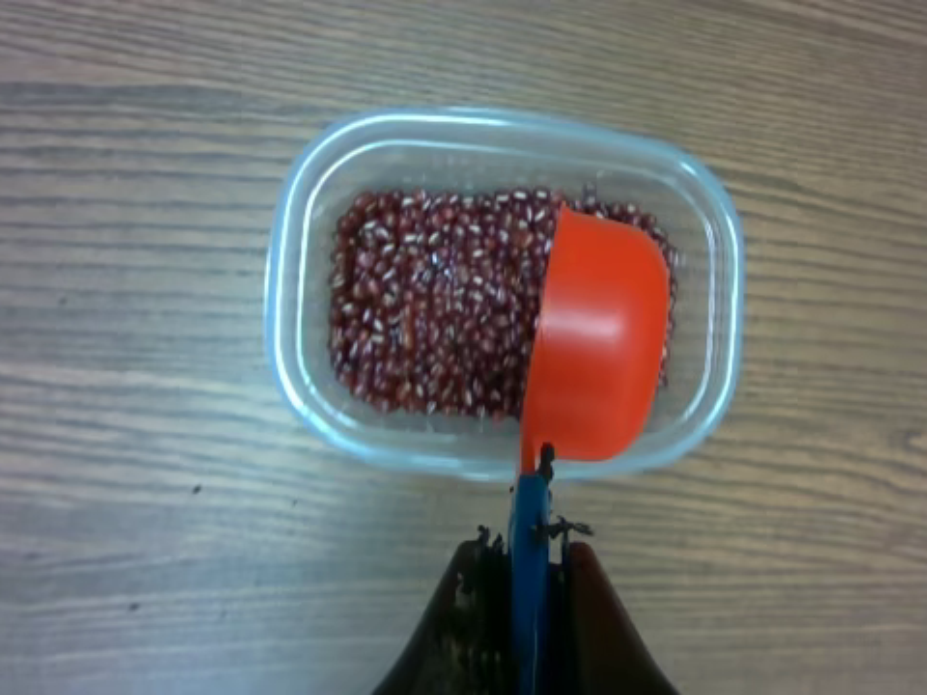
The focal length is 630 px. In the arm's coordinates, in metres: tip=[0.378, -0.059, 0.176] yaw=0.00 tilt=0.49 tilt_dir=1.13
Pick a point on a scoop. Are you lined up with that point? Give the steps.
Scoop: pixel (574, 369)
Where the gripper would land: (544, 575)
Offset right in the picture ≈ 0.019 m
Offset up in the picture ≈ 0.029 m
Picture right, in the arm's axes = (cos(yaw), sin(yaw)) = (cos(0.00), sin(0.00)) = (1.000, 0.000)
Picture up, in the arm's axes = (-sin(yaw), cos(yaw)) = (0.000, 1.000)
Move = offset right * picture right + offset up * picture up = 0.019 * (1.000, 0.000) + 0.029 * (0.000, 1.000) = (0.019, 0.029) m
Goal = tip + move = (0.378, -0.059) + (0.019, 0.029) = (0.397, -0.030) m
Distance to move = sqrt(0.019^2 + 0.029^2) = 0.035 m
Lined up (within 0.02 m)? 0.035 >= 0.02, so no
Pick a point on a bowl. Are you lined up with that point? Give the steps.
Bowl: pixel (402, 147)
Where the gripper would land: (544, 575)
Offset right in the picture ≈ -0.022 m
Offset up in the picture ≈ 0.101 m
Picture right, in the arm's axes = (cos(yaw), sin(yaw)) = (cos(0.00), sin(0.00)) = (1.000, 0.000)
Picture up, in the arm's axes = (-sin(yaw), cos(yaw)) = (0.000, 1.000)
Move = offset right * picture right + offset up * picture up = -0.022 * (1.000, 0.000) + 0.101 * (0.000, 1.000) = (-0.022, 0.101) m
Goal = tip + move = (0.378, -0.059) + (-0.022, 0.101) = (0.356, 0.042) m
Distance to move = sqrt((-0.022)^2 + 0.101^2) = 0.103 m
Lined up (within 0.02 m)? 0.103 >= 0.02, so no
